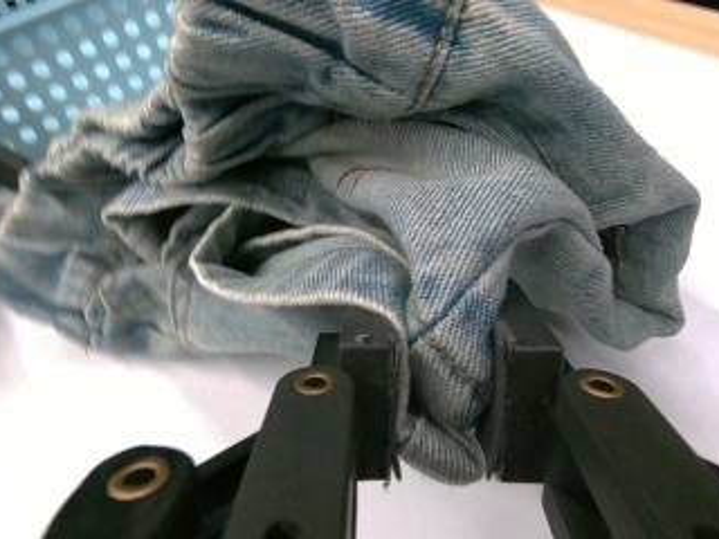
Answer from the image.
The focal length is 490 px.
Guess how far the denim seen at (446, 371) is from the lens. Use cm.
8.6 centimetres
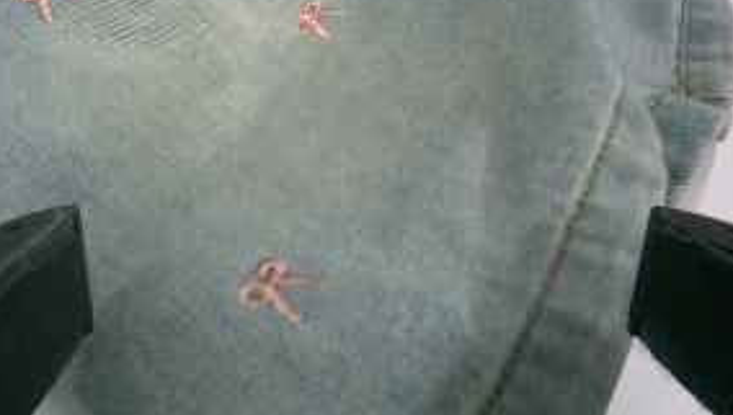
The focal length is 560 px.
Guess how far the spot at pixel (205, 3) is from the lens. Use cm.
17.8 centimetres
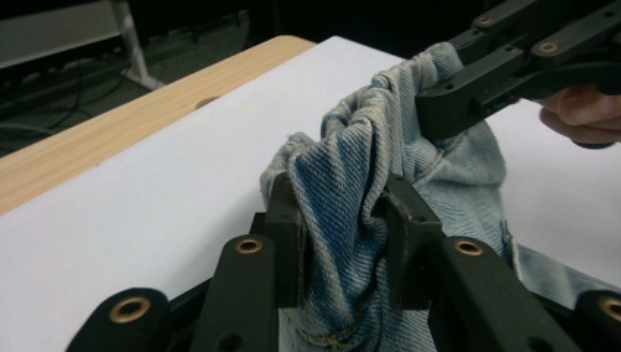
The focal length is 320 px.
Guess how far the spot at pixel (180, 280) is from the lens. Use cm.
20.1 centimetres
